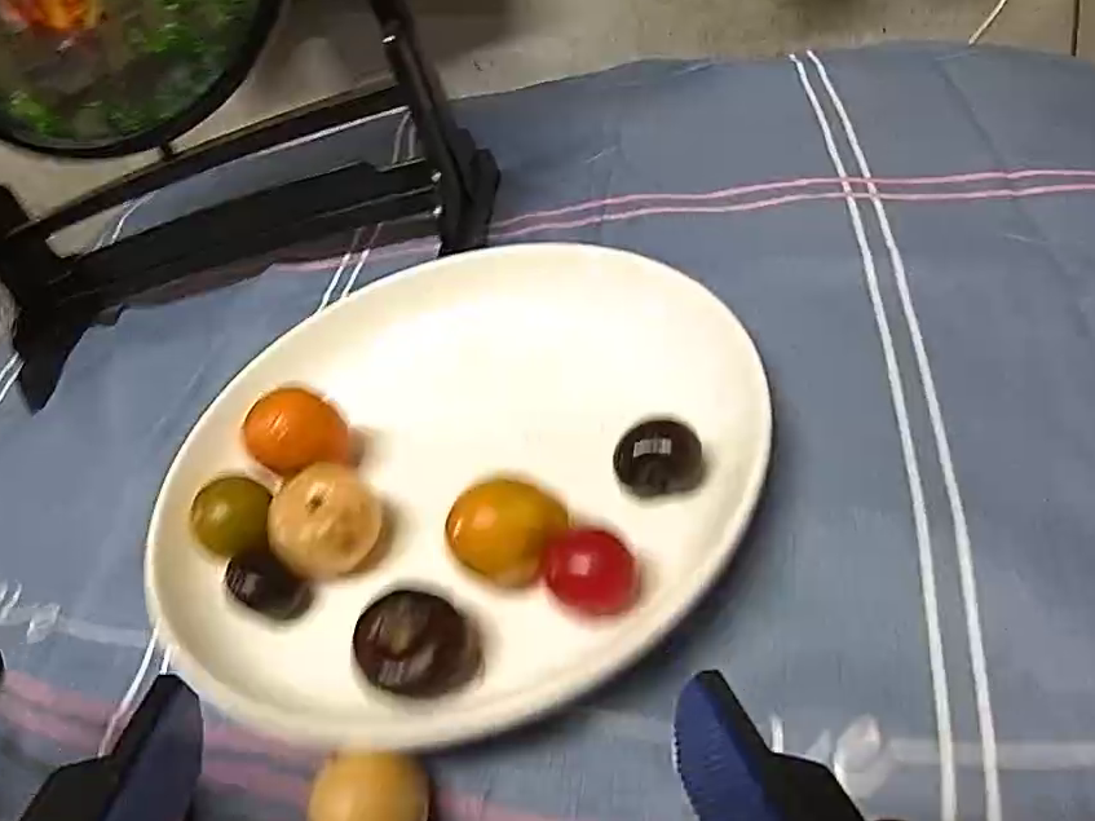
- If a person looks straight into the lens, is the red fruit at pixel <586, 565> on their right side relative to the small yellow fruit at pixel <371, 799>?
- no
- Suppose the photo fades out column by column, beginning on the left. Is the small yellow fruit at pixel <371, 799> gone before the middle of the picture?
- yes
- If this photo were flipped upside down, would the red fruit at pixel <586, 565> appear above the small yellow fruit at pixel <371, 799>?
- no
